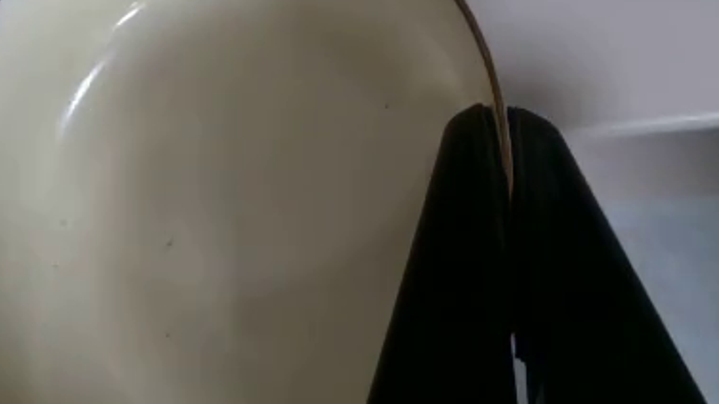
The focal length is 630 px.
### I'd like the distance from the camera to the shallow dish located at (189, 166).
6.8 inches

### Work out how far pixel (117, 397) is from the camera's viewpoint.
6.7 inches

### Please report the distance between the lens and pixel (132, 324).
6.8 inches

